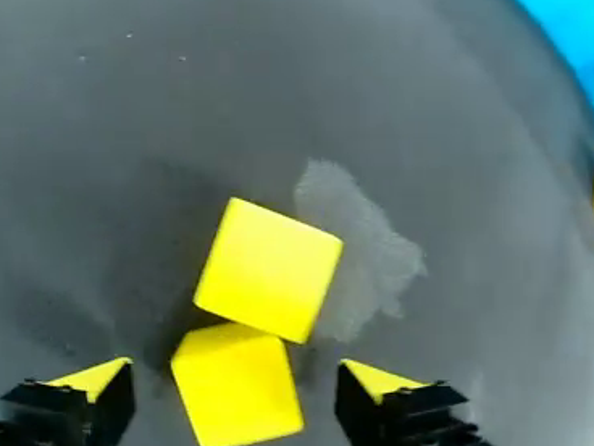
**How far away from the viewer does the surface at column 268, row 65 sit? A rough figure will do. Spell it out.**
One hundred nineteen millimetres

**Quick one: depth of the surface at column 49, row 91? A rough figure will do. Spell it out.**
One hundred two millimetres

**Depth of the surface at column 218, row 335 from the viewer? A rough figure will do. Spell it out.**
Ninety-six millimetres

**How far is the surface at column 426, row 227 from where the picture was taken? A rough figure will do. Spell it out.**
One hundred twenty-six millimetres

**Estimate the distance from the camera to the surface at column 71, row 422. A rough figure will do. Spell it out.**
Fifty-three millimetres

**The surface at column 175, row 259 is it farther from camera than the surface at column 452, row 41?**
Nope

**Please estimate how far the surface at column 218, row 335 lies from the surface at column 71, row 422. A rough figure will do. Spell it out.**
Fifty-one millimetres

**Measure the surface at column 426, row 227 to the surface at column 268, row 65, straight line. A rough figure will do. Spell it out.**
Eighty-five millimetres

